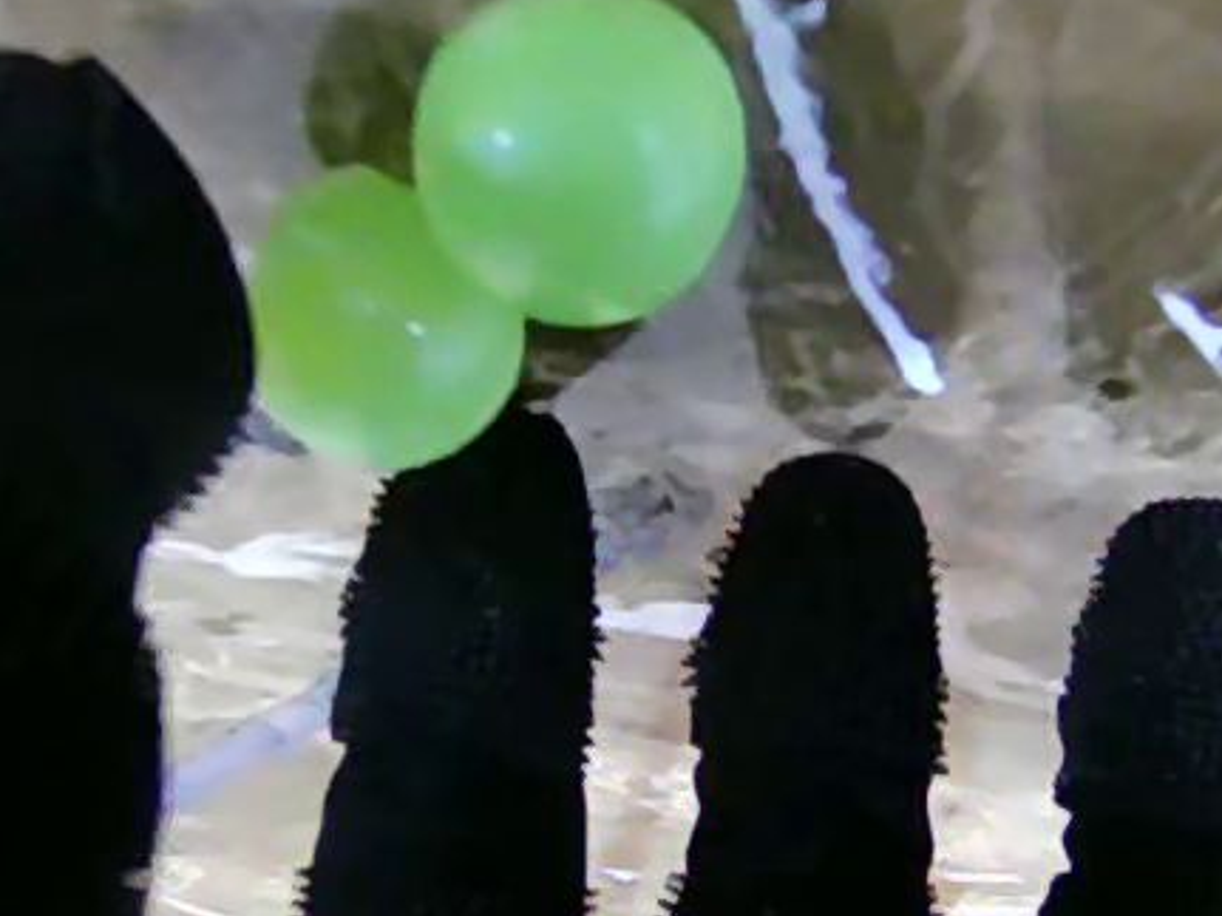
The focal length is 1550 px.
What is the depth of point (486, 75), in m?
0.086
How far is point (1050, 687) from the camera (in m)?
0.175
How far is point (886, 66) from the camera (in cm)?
9.6
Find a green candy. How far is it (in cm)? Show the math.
Pixel: (576, 97)
Edges: (415, 151), (744, 151)
Apparent size = 744 - 415 = 329 px
Real size ≈ 1.9 cm
Depth = focal length * real size / apparent size = 1550 * 1.9 / 329 = 9.0 cm
